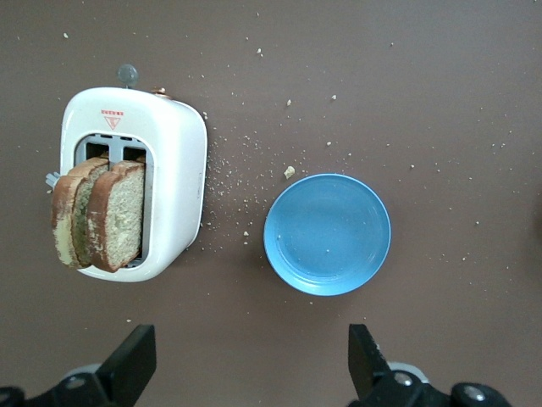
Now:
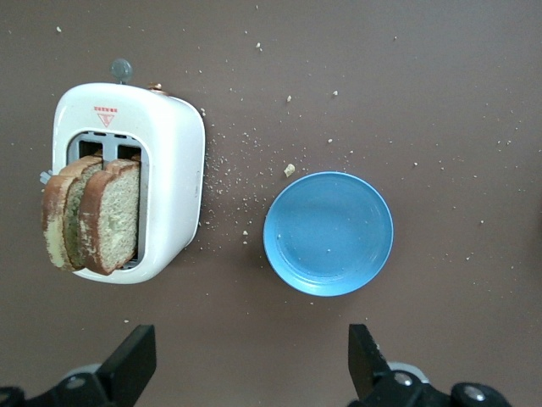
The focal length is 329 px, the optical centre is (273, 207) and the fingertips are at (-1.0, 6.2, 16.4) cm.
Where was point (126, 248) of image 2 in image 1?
[131, 247]
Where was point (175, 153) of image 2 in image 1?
[179, 154]
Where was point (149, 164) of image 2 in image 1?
[153, 166]
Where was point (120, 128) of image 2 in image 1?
[126, 131]
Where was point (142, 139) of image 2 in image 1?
[147, 141]
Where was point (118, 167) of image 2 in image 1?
[124, 168]
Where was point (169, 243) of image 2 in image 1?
[172, 243]
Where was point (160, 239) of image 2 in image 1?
[163, 239]
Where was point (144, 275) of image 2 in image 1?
[147, 273]
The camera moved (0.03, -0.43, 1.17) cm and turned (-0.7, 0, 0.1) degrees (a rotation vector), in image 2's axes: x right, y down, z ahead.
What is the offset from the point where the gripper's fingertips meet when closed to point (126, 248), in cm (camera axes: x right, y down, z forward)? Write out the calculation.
In image 1: (131, 247)
Lens distortion: small
Without the rotation = (131, 247) rotated by (0.7, 0, -0.1) degrees = (131, 243)
Disparity in x = 131 - 126 = 5 px, too small to triangulate
Estimated depth: about 34.7 cm
Right of the camera: about -15.7 cm
Down from the camera: about 4.4 cm
From the fingertips = (right, down, depth) - fingertips = (-15.7, 4.4, 34.7) - (-1.0, 6.2, 16.4) = (-14.7, -1.8, 18.3) cm
Is that point where the fingertips would close? no
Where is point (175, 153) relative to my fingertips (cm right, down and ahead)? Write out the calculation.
In image 1: (179, 154)
Lens distortion: small
Without the rotation = (179, 154) rotated by (0.7, 0, -0.1) degrees = (179, 150)
Disparity in x = 179 - 175 = 4 px, too small to triangulate
Estimated depth: about 36.4 cm
Right of the camera = (x - centre x) * depth / focal length = (175 - 273) * 36.4 / 329 = -10.8 cm
Down from the camera = (y - centre y) * depth / focal length = (153 - 207) * 36.4 / 329 = -6.0 cm
From the fingertips = (right, down, depth) - fingertips = (-10.8, -6.0, 36.4) - (-1.0, 6.2, 16.4) = (-9.8, -12.2, 20.0) cm
Is that point where the fingertips would close? no
